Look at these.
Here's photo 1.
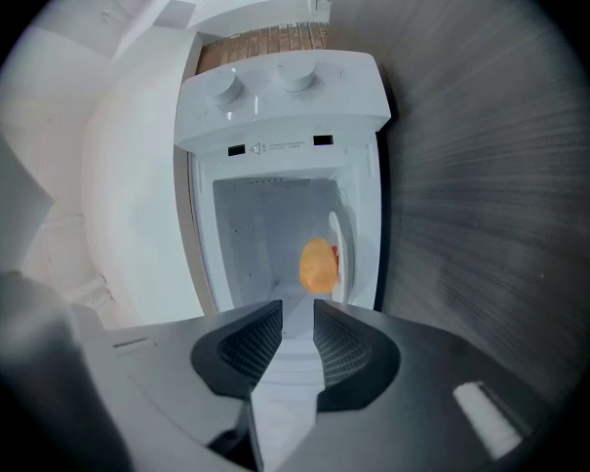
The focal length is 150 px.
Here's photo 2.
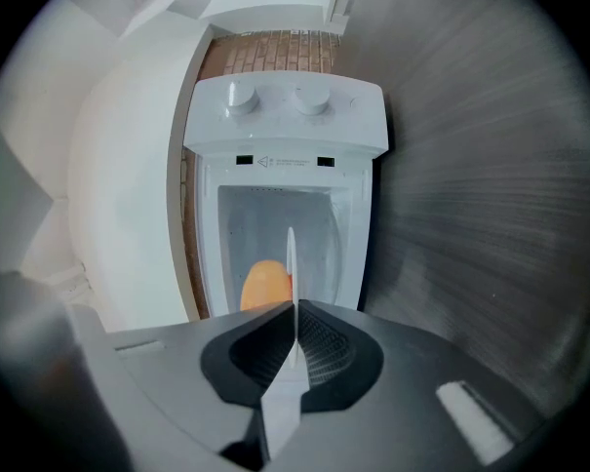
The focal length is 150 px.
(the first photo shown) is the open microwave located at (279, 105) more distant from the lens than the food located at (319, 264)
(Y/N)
N
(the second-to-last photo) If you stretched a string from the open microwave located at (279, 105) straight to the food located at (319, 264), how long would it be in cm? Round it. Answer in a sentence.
The segment joining the open microwave located at (279, 105) and the food located at (319, 264) has a length of 20 cm.
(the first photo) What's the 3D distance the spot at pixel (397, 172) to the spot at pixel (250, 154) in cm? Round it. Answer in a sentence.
Taking depth into account, the spot at pixel (397, 172) and the spot at pixel (250, 154) are 17 cm apart.
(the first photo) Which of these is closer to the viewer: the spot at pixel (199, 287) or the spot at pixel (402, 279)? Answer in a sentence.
Of the spot at pixel (199, 287) and the spot at pixel (402, 279), the one in front from the camera's view is the spot at pixel (402, 279).
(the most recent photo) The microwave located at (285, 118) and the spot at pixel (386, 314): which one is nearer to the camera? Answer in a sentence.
Depth-wise, of the microwave located at (285, 118) and the spot at pixel (386, 314), the nearer is the microwave located at (285, 118).
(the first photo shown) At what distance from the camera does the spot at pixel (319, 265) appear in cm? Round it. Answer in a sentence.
Along the camera's viewing axis, the spot at pixel (319, 265) is 21 cm out.
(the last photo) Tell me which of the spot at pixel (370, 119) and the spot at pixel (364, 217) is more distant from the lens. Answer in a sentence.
In terms of distance to the camera, between the spot at pixel (370, 119) and the spot at pixel (364, 217) the larger belongs to the spot at pixel (364, 217).
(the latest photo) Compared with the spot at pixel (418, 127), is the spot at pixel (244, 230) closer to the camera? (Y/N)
N
